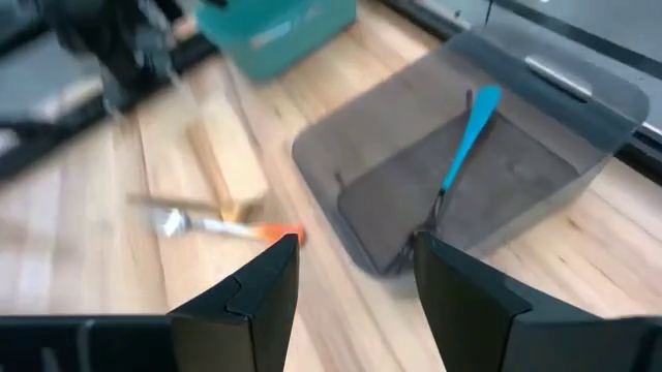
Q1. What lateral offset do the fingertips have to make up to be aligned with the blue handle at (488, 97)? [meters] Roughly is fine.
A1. Close to 0.13m to the right.

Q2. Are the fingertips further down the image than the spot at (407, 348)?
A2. No.

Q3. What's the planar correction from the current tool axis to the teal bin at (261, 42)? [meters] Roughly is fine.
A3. The gripper should go 0.09m to the left and 0.08m up.

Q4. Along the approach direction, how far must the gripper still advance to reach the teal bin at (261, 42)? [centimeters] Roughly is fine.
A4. 34cm in the pointing direction.

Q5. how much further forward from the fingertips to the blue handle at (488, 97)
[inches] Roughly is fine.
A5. About 8in.

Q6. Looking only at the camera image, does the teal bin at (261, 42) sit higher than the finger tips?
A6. Yes.

